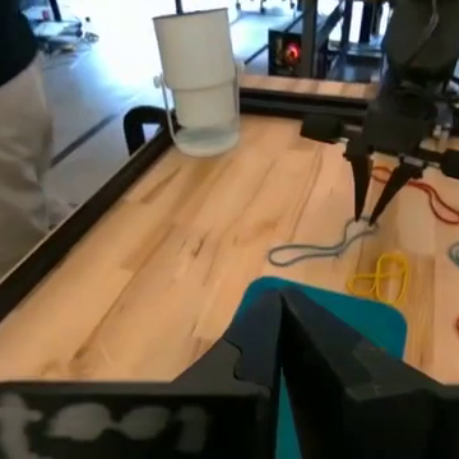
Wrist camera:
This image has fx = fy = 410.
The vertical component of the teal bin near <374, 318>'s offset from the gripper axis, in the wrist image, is 12.1 cm down.
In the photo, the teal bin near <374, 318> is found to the right of the gripper.
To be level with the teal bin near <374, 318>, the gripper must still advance 19.2 cm.
